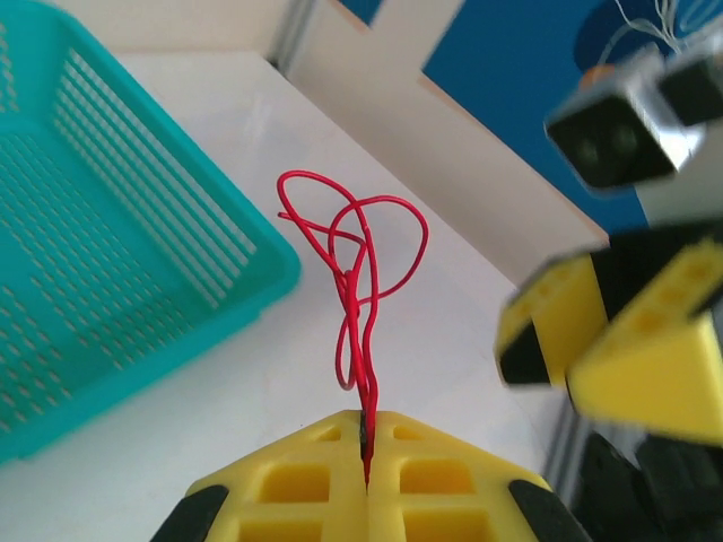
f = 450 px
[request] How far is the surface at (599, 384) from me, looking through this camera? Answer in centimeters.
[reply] 12.6
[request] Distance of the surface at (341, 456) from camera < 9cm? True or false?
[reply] true
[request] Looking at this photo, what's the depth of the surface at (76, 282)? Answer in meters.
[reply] 0.344
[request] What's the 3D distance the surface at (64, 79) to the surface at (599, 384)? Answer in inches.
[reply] 18.6
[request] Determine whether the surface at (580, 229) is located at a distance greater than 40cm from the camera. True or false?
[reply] true
